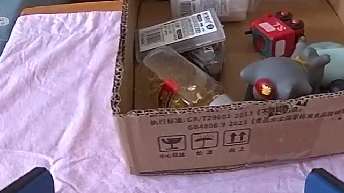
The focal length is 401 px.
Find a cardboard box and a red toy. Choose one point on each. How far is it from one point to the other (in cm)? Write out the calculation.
Cardboard box: pixel (269, 130), depth ~ 29.1 cm
Red toy: pixel (272, 36), depth ~ 37.7 cm
Difference across the image ~ 8.2 cm
Depth difference = 37.7 - 29.1 = 8.6 cm
Straight-line distance = sqrt(difference across the image**2 + depth difference**2) = sqrt(8.2**2 + 8.6**2) = 11.9 cm
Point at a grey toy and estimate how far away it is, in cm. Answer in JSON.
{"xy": [278, 79], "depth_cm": 30.9}
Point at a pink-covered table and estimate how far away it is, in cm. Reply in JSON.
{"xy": [55, 124], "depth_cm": 36.5}
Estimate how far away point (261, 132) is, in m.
0.29
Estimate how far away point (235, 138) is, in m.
0.29
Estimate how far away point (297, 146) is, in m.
0.31
